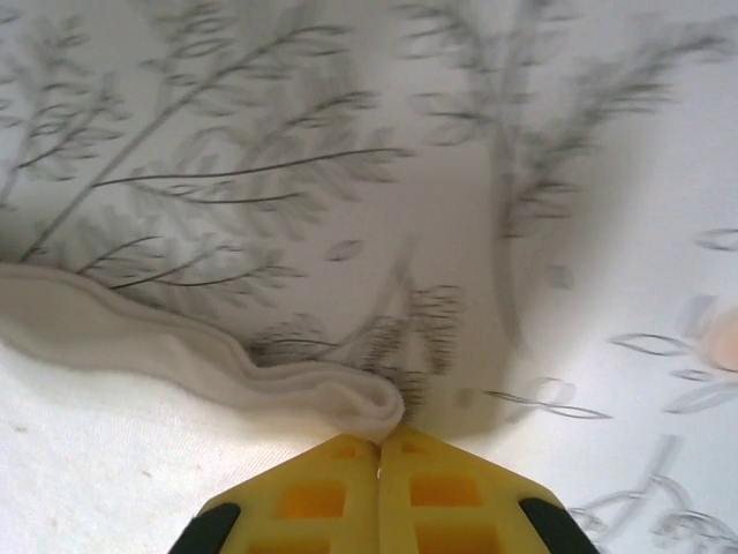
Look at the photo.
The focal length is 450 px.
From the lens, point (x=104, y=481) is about 0.12 m away.
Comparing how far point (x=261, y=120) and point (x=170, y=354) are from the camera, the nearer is point (x=261, y=120).
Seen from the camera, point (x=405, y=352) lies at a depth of 0.08 m.
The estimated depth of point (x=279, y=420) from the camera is 0.09 m.
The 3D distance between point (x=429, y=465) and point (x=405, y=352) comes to 0.02 m.
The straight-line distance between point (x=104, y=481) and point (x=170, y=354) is 0.06 m.
